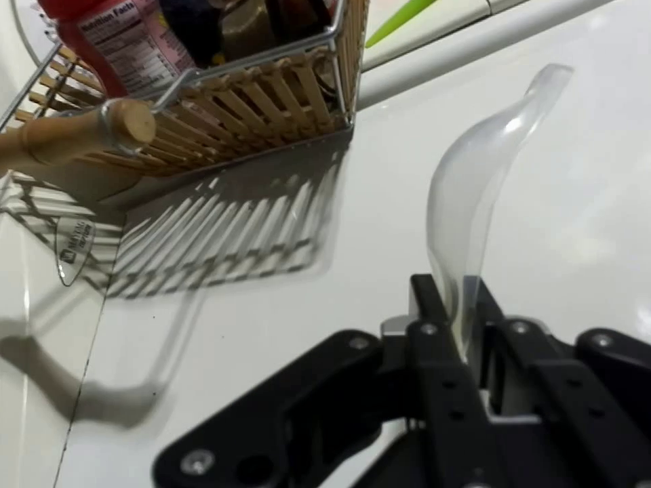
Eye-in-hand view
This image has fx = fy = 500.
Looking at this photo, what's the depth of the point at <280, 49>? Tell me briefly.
The distance between the lens and the point at <280, 49> is 24.9 cm.
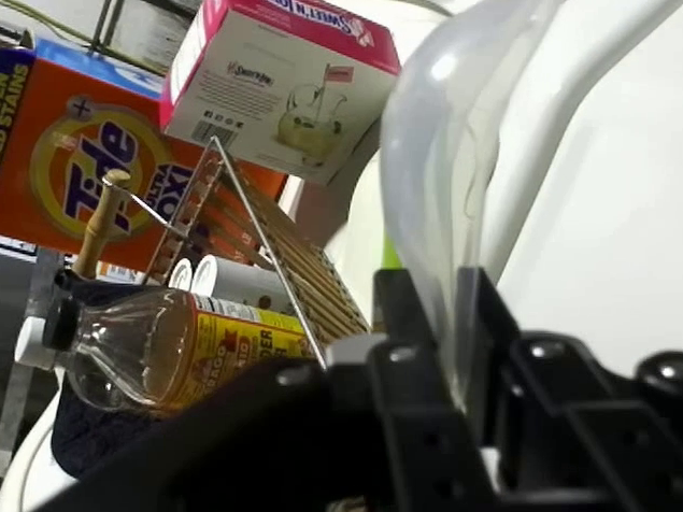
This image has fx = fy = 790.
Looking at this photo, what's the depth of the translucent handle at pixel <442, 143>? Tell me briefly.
The distance between the lens and the translucent handle at pixel <442, 143> is 15.7 cm.
